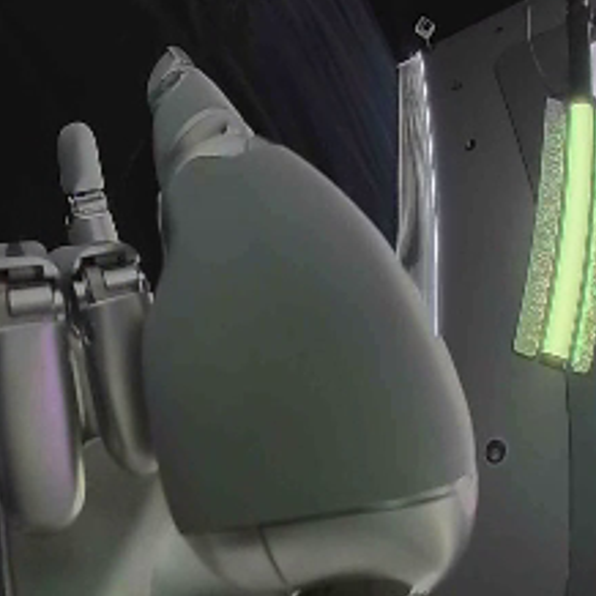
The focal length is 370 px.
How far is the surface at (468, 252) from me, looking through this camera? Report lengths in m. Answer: 1.736 m.
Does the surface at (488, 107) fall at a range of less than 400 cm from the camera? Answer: Yep.
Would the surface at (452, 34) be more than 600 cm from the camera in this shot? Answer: Nope.
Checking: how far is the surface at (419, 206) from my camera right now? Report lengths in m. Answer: 2.018 m.
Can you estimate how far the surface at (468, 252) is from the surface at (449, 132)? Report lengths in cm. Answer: 75.8 cm.
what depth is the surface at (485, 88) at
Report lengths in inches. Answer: 84.0 in.
